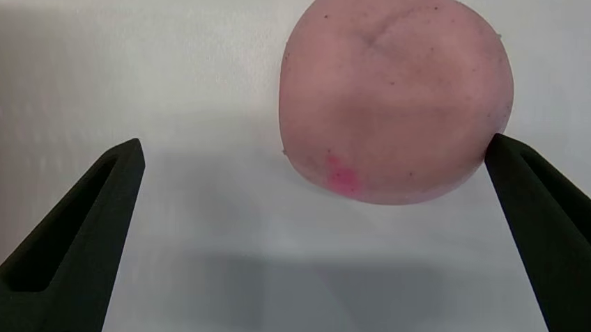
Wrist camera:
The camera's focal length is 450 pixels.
The distance of the spot at pixel (261, 296) from the peach at (393, 88) is about 10.3 centimetres.
In this image, the depth of the spot at pixel (217, 198) is roughly 18.1 centimetres.
The estimated distance from the spot at pixel (36, 163) to the spot at pixel (277, 169) is 9.8 centimetres.
Relative to the camera, the spot at pixel (36, 163) is deeper than the peach at (393, 88) by 5.1 centimetres.
The segment joining the spot at pixel (217, 198) and the spot at pixel (118, 172) has a length of 7.5 centimetres.
